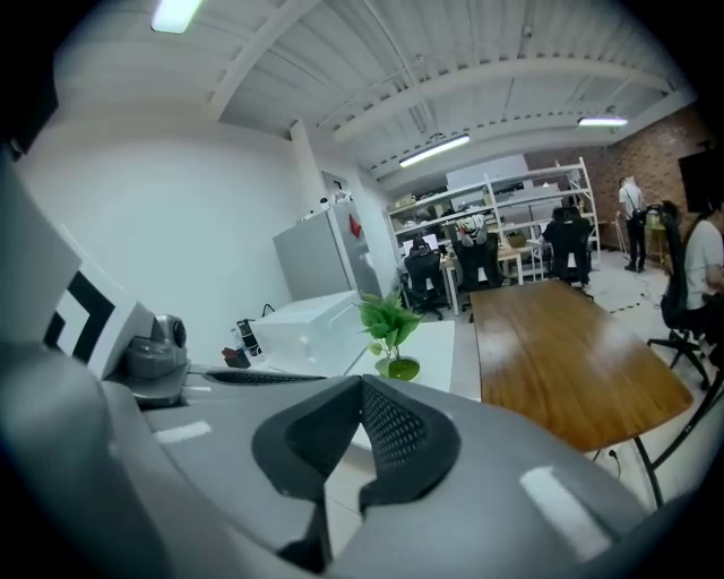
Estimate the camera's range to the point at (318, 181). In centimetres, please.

Roughly 145.5 centimetres from the viewpoint.

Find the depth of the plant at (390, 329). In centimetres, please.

35.4 centimetres from the camera.

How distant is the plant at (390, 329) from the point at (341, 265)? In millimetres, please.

Roughly 713 millimetres in a straight line.

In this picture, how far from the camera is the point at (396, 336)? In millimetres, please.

Depth: 351 millimetres.

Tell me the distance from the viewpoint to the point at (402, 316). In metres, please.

Roughly 0.353 metres from the viewpoint.

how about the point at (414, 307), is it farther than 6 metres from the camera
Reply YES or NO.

NO

